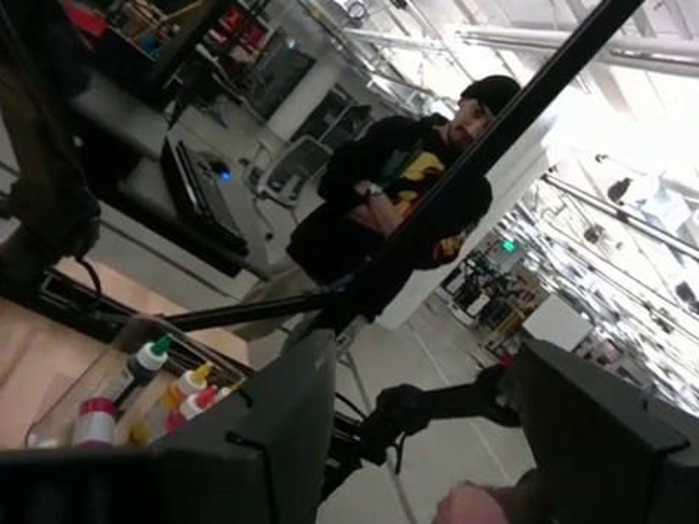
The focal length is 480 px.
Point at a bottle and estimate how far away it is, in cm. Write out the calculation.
Location: (142, 366)
Endpoints: (114, 402), (167, 335)
Apparent span = √((167 - 114)² + (402 - 335)²) = 85 px
Actual span ≈ 8.5 cm
Distance from the camera = focal length · actual span / apparent span = 480 · 8.5 / 85 = 48.0 cm
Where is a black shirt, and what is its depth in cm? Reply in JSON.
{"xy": [401, 157], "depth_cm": 147.0}
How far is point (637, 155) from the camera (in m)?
4.19
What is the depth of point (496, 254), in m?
5.30
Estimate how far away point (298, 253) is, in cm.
158.4
